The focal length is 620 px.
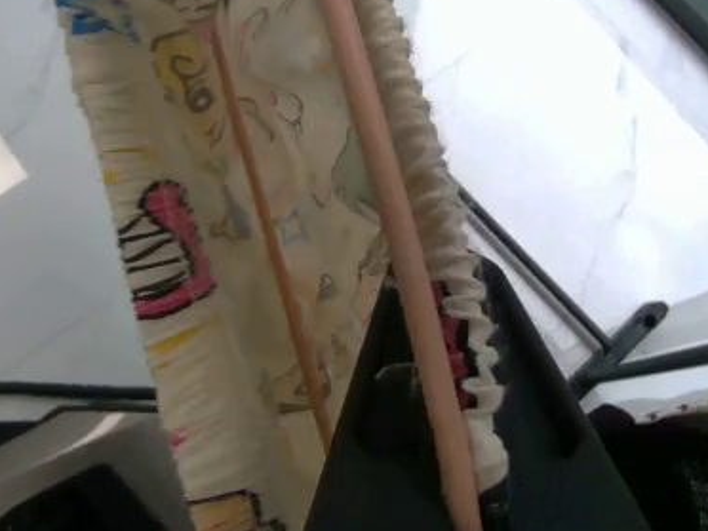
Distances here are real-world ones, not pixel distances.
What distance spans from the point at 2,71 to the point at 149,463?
875mm

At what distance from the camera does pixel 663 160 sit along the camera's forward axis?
121.9cm

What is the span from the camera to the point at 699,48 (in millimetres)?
1282

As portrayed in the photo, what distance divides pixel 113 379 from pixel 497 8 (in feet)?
3.483

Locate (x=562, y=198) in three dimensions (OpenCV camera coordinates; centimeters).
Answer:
(41.1, -13.2, 119.6)

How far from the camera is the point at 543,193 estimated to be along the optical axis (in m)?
1.198

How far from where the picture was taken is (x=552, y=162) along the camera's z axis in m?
1.213

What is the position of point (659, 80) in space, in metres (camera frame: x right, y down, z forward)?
(0.641, -0.389, 1.261)

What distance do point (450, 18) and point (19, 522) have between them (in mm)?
1171

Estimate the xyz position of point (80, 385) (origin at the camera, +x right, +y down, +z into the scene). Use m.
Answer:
(-0.479, 0.210, 1.094)

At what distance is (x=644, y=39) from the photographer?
4.218 ft

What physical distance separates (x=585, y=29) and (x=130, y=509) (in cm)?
123.2

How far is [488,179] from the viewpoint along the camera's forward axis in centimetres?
120.4

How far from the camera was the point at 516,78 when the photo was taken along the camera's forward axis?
1.257 meters

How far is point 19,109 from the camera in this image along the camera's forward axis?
122.3 cm

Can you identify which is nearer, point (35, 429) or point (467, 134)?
point (35, 429)

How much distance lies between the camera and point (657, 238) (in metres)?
1.180

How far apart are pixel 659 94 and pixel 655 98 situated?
1.2 cm

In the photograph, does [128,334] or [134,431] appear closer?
[134,431]

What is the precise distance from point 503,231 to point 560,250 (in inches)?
4.66

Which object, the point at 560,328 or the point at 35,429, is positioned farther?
the point at 560,328
